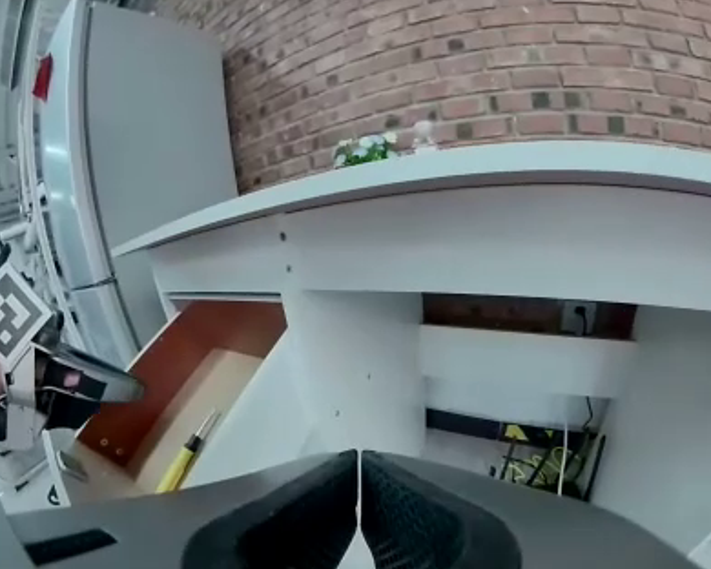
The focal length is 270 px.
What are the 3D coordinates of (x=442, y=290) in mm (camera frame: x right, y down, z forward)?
(66, 4, 205)

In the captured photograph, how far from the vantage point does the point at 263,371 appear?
0.854 ft

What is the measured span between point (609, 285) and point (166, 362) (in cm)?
57.8

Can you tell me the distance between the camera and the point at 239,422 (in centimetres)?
22.7

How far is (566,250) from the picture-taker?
155 millimetres

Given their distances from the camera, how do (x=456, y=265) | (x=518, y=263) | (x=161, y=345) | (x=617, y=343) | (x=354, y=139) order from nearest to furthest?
(x=518, y=263) → (x=456, y=265) → (x=161, y=345) → (x=617, y=343) → (x=354, y=139)

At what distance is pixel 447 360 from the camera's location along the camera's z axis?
0.65 metres

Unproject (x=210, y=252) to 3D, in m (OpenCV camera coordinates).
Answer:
(-0.175, -0.042, 0.315)

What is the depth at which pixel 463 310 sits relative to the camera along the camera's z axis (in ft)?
2.49

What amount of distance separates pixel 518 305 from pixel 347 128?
0.70 m

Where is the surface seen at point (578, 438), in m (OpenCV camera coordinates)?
(0.650, 0.427, 0.581)

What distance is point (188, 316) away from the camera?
0.45 metres

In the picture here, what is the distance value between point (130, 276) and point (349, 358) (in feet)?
2.12

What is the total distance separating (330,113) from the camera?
0.78 m

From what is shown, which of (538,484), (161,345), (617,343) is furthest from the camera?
(538,484)

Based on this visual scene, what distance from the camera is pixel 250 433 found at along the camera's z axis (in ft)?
0.77

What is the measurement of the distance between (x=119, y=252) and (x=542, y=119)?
0.87 m

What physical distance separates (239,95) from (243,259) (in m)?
0.98

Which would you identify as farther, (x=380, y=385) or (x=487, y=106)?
(x=487, y=106)

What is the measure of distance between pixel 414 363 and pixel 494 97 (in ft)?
2.24

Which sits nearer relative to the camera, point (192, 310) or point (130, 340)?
point (192, 310)

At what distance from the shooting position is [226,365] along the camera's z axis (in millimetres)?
439

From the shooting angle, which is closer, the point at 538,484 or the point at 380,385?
the point at 380,385
